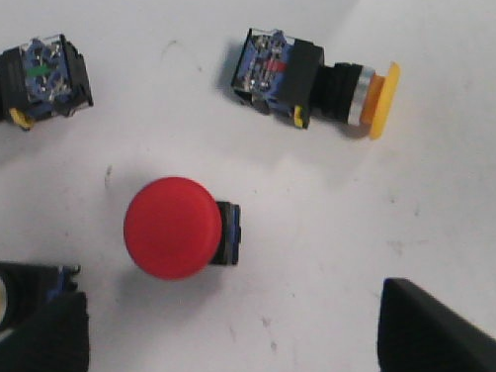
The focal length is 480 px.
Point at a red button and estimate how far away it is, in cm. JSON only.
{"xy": [173, 226], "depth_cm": 18.6}
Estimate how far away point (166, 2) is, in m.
0.284
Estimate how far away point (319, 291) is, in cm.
24.4
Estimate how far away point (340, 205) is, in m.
0.250
